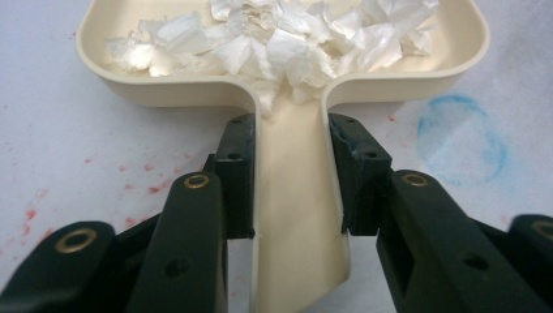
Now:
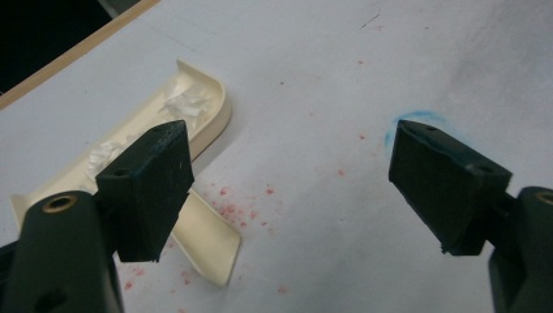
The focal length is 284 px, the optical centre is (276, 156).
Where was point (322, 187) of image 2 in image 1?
hidden
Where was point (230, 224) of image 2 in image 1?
hidden
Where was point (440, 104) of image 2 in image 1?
[482, 91]
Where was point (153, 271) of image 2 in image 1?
hidden
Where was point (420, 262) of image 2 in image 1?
hidden
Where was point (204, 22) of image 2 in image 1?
out of view
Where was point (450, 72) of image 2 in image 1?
[498, 48]
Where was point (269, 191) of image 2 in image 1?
hidden
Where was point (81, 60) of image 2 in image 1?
out of view
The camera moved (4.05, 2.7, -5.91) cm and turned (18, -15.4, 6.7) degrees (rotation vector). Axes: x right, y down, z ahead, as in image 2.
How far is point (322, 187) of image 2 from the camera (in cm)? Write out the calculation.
In image 1: hidden, so can't triangulate
Depth ≈ 17.3 cm
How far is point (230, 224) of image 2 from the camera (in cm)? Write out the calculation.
In image 1: hidden, so can't triangulate
Depth ≈ 17.5 cm
